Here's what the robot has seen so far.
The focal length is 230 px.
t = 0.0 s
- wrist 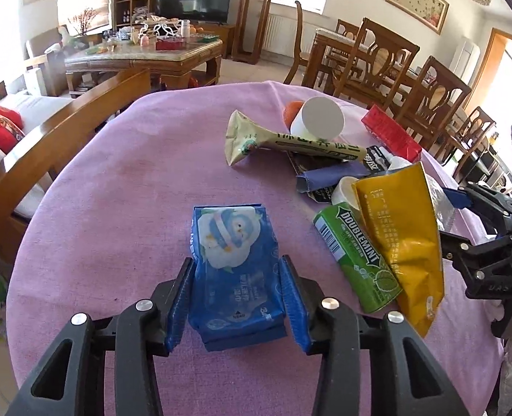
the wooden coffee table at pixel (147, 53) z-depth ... 121.7cm
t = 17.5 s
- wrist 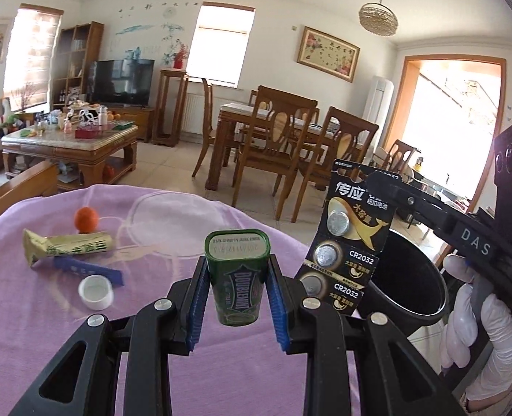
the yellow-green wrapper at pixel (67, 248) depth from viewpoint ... 19.3cm
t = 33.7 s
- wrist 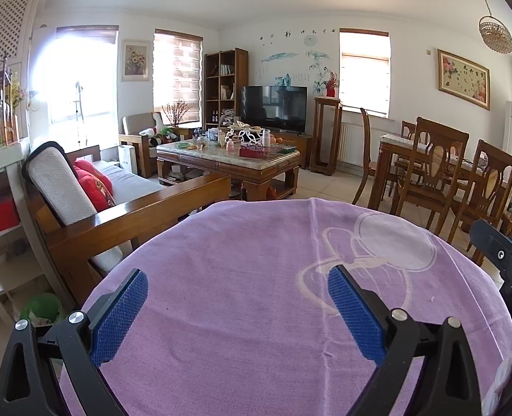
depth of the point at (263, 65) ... 359.8cm
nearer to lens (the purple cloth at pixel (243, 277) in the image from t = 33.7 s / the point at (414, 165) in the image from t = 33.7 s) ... the purple cloth at pixel (243, 277) in the image from t = 33.7 s
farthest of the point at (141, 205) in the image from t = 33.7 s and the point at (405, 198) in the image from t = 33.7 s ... the point at (405, 198) in the image from t = 33.7 s
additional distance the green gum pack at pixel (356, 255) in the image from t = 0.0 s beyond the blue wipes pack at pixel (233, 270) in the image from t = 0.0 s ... 3.1cm
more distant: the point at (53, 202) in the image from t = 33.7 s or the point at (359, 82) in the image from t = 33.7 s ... the point at (359, 82) in the image from t = 33.7 s
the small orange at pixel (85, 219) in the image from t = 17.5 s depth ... 24.6cm
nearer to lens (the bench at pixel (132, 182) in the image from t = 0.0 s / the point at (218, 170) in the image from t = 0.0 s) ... the bench at pixel (132, 182) in the image from t = 0.0 s
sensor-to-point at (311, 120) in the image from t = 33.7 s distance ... 333.1cm
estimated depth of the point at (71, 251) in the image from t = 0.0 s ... 10.9cm
